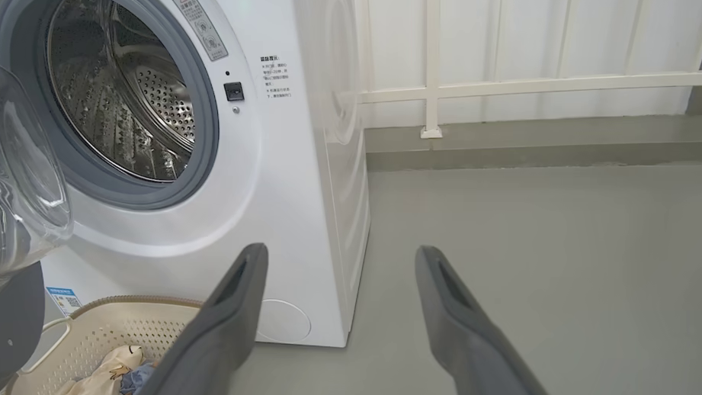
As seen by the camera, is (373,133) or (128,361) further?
(373,133)

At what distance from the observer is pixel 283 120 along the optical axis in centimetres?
43.1

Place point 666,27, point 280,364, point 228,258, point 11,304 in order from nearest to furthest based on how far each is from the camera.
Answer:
point 11,304
point 228,258
point 280,364
point 666,27

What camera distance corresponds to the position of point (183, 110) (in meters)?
0.70

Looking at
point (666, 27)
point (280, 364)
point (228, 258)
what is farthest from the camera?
point (666, 27)

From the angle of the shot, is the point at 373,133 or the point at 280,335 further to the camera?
the point at 373,133

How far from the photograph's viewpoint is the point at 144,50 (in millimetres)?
682

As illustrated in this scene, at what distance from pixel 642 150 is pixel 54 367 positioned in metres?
1.45

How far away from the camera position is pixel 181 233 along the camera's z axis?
0.56 meters

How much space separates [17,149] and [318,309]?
0.43m

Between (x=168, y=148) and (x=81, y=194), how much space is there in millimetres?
160

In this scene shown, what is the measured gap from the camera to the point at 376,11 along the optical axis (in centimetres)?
113.1

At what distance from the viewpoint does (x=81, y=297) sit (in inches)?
25.96

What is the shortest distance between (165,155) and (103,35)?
0.24 m

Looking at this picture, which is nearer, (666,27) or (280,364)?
(280,364)

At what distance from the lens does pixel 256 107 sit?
0.44 meters

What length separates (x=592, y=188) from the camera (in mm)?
1021

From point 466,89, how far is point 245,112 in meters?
0.88

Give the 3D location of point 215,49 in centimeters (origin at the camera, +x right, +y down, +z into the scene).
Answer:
(-15.5, -17.0, 41.5)

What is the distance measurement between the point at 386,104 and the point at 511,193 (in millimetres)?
486

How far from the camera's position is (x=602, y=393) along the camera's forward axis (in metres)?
0.53

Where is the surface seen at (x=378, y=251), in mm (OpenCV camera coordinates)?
(62, 124, 872)

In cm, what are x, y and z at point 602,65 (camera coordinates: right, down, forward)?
(74.3, -39.2, 112.1)
